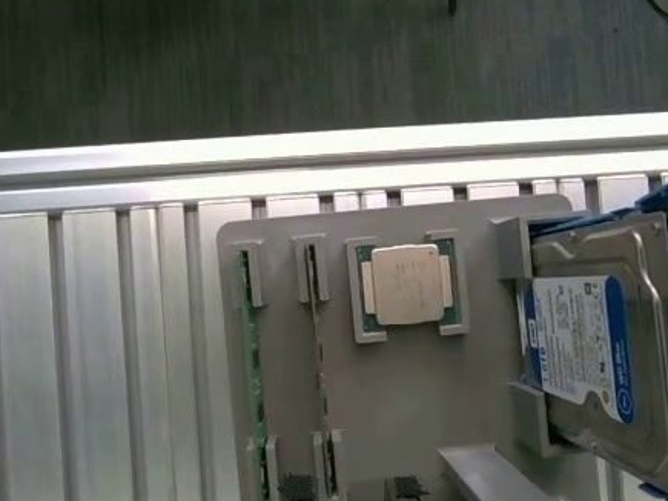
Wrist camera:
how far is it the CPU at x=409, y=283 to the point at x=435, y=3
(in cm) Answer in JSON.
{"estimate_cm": 105.7}
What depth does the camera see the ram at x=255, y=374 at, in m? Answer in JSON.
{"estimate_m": 0.329}
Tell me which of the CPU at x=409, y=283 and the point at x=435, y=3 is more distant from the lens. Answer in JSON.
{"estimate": "point at x=435, y=3"}
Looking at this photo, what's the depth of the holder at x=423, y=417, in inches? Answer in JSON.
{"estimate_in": 13.6}
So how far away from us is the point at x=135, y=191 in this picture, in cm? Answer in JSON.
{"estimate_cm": 35.2}
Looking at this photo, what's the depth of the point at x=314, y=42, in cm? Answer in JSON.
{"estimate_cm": 121.5}
